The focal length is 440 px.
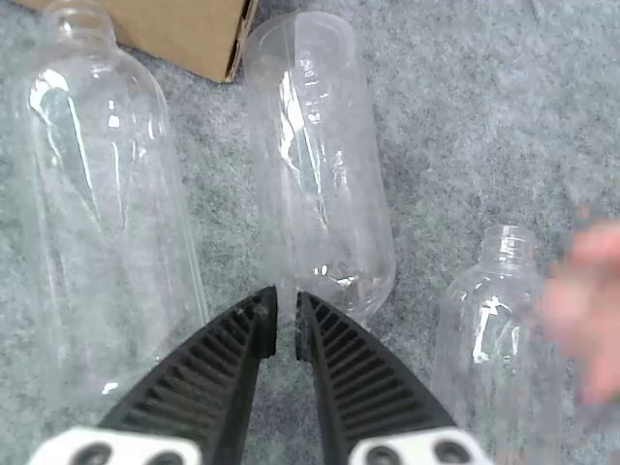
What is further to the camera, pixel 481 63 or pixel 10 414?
pixel 481 63

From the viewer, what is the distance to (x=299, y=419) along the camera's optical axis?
0.151 meters

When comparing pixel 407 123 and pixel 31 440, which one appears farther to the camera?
pixel 407 123

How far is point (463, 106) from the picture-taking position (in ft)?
0.669

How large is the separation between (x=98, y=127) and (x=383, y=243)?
0.109 meters

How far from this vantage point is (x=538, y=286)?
192 mm

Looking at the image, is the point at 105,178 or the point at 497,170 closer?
the point at 105,178

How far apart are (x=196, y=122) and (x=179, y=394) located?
0.348ft

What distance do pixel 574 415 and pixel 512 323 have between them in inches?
2.04

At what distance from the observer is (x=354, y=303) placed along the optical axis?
154mm

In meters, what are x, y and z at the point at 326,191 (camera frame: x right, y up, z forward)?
(0.003, 0.016, 0.164)

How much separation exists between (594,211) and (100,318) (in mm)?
221

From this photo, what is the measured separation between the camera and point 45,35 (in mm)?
146

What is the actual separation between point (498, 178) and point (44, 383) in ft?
0.632

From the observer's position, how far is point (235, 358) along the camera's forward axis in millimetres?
102

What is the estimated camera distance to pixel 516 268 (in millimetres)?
190

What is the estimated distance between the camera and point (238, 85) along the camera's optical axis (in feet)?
0.560

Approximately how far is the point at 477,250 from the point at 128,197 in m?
0.141

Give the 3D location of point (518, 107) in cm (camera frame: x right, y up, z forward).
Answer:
(9.8, 6.2, 21.5)

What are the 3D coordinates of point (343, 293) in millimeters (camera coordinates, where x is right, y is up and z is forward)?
(9, -21, 153)

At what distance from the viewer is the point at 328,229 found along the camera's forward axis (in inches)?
6.28
